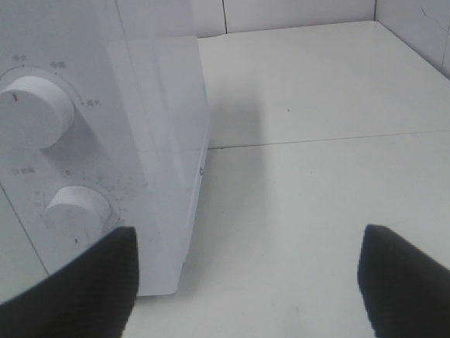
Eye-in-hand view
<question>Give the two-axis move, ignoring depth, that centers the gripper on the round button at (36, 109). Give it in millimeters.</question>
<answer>107 millimeters to the left, then 21 millimeters up.</answer>
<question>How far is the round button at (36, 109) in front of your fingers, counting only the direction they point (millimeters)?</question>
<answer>97 millimeters.</answer>
